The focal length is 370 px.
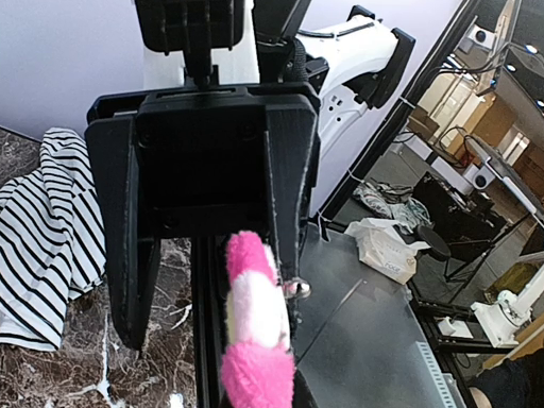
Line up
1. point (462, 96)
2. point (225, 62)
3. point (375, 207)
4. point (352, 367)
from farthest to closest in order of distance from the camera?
1. point (462, 96)
2. point (375, 207)
3. point (352, 367)
4. point (225, 62)

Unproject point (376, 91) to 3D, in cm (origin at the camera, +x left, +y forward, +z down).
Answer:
(-14.1, 45.7, -14.8)

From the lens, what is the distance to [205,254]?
0.599 m

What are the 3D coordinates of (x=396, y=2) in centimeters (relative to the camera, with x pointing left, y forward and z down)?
(-24.4, 59.7, -38.2)

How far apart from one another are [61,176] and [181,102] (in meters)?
0.433

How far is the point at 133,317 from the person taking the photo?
0.101m

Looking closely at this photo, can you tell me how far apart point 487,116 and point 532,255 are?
3112mm

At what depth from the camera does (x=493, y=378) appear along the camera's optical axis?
0.796 metres

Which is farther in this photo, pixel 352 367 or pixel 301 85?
pixel 352 367

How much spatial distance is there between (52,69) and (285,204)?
648 millimetres

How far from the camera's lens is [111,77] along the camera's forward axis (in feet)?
1.937

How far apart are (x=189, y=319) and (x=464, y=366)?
0.671m

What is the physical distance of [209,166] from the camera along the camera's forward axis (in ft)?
0.489

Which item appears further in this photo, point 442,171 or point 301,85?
point 442,171

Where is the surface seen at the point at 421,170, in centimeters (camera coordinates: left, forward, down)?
(-210.3, 483.4, -46.0)

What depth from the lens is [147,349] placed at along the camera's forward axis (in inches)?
15.93

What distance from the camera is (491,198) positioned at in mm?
3927

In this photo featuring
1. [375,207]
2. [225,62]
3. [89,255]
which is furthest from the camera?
[375,207]

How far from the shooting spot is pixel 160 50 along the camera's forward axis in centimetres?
11.3

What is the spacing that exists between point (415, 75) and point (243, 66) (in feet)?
2.170

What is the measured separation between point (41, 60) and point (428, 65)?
0.761 metres

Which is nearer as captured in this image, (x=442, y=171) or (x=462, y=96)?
(x=442, y=171)

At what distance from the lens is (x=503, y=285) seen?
342.1cm
